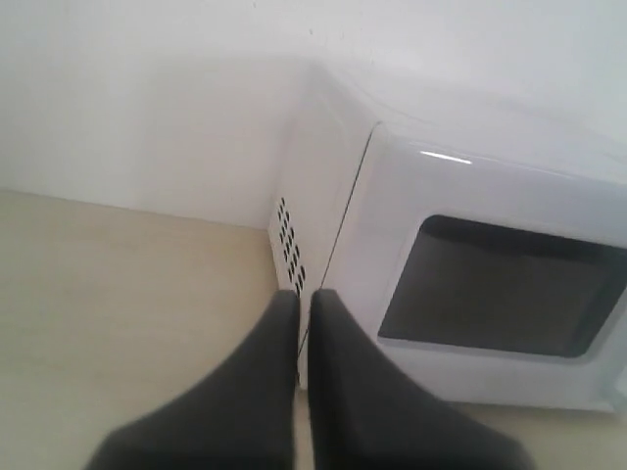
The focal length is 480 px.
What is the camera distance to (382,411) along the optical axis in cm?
6.4

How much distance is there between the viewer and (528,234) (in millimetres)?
385

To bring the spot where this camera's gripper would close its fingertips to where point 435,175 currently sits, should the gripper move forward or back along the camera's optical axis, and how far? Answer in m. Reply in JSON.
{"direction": "forward", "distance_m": 0.225}

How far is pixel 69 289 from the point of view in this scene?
1.598 feet

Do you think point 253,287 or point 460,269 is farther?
point 253,287

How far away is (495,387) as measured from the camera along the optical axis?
46.0cm

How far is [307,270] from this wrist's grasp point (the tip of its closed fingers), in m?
0.323

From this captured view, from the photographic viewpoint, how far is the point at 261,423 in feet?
0.197

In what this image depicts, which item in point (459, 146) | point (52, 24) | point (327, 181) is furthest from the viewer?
point (52, 24)

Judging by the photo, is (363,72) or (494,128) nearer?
(494,128)

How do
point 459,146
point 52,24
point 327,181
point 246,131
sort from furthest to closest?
point 246,131, point 52,24, point 327,181, point 459,146

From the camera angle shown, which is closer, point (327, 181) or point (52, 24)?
point (327, 181)

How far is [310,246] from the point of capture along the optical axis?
0.446 meters

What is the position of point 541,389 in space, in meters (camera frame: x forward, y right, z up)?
(0.475, 0.224, -0.172)

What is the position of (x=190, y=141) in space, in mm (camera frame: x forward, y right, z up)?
(614, -154, 91)

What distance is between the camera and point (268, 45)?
1.906ft

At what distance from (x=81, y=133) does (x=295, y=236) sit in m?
0.297

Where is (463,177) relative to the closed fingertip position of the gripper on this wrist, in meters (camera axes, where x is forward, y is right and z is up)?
(0.229, 0.108, 0.058)

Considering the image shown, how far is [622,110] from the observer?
28.13 inches

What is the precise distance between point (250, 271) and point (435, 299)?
0.263 meters

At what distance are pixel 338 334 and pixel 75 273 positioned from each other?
1.616 ft

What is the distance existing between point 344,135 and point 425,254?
0.119 m

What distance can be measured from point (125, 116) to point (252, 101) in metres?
0.152

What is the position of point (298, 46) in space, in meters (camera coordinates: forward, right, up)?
(0.589, -0.016, 0.203)

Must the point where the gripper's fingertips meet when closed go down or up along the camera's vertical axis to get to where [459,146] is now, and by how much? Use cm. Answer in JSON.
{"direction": "up", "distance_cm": 8.0}

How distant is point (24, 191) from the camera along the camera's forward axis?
23.93 inches

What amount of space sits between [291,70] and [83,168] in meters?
0.286
